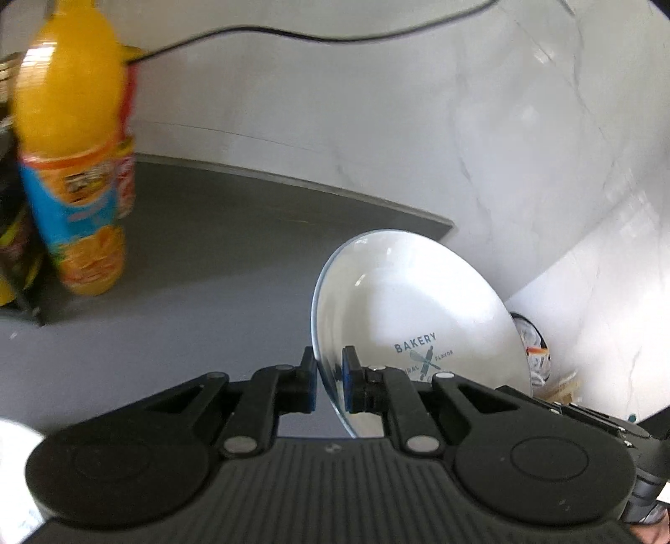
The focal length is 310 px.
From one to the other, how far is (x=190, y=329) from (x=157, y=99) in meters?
0.261

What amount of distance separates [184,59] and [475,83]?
35.4 centimetres

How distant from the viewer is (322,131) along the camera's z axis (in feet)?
1.171

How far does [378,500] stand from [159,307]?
29.8 cm

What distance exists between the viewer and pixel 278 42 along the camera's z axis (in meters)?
0.252

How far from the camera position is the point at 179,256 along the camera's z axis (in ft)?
1.042

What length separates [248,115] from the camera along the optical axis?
31.9cm

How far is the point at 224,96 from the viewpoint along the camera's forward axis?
0.291 metres

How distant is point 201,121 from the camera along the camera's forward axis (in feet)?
1.012

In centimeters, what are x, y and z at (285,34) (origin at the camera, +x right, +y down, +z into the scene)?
(-4.3, -21.3, 20.8)

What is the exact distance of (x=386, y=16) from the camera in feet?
0.796

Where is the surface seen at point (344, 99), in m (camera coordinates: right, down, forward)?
(0.011, -0.212, 0.324)

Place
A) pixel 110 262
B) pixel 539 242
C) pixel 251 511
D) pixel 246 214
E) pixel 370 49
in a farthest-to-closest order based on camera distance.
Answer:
pixel 539 242, pixel 246 214, pixel 370 49, pixel 110 262, pixel 251 511

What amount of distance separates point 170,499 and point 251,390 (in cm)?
4.4

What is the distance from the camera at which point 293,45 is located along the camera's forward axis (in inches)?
10.21

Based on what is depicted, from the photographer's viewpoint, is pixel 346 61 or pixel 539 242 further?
pixel 539 242

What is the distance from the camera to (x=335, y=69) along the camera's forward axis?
0.291m

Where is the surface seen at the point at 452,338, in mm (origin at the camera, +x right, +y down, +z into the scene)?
(79, 41, 197)

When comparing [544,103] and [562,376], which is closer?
[544,103]

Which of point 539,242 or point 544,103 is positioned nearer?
point 544,103

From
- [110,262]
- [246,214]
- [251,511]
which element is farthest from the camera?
[246,214]

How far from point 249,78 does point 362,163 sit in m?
0.193

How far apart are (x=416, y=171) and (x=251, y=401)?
1.424ft
